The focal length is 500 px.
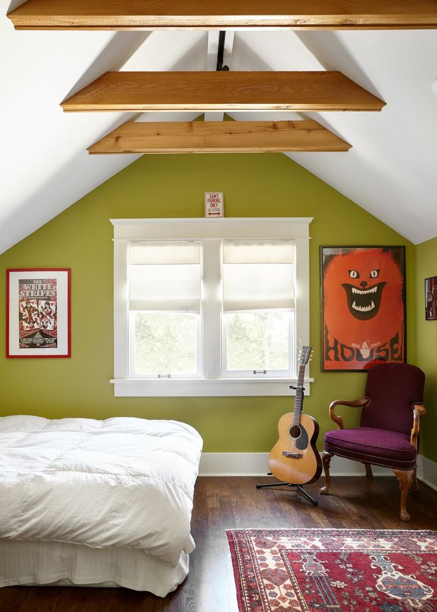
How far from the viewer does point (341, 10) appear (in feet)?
6.91

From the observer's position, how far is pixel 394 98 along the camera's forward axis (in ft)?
9.11

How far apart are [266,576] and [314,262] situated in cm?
269

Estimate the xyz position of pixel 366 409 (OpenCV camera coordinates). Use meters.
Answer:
(1.25, 0.87, 4.21)

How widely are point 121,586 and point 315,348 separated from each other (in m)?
2.59

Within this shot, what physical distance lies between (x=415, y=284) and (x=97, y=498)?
3.31 metres

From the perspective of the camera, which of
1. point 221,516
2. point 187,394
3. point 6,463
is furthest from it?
point 187,394

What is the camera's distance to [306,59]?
10.2 feet

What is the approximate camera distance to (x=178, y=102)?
2.90 metres

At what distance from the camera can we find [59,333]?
14.5 ft

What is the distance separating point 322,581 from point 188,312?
246 centimetres

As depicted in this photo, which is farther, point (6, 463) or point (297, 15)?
point (6, 463)

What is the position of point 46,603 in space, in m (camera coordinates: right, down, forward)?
(-0.81, 1.41, 2.36)

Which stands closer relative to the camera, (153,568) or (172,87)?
(153,568)

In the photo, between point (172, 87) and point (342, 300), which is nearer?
point (172, 87)

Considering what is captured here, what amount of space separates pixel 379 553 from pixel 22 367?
3220mm

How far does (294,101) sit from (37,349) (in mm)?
2986

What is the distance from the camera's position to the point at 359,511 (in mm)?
3504

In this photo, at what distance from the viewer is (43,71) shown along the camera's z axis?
251cm

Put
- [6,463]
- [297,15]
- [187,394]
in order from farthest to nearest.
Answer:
1. [187,394]
2. [6,463]
3. [297,15]

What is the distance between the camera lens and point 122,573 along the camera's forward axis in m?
2.46

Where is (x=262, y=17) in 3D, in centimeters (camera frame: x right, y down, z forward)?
(19, -124, 213)

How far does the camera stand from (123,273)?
4.42 metres
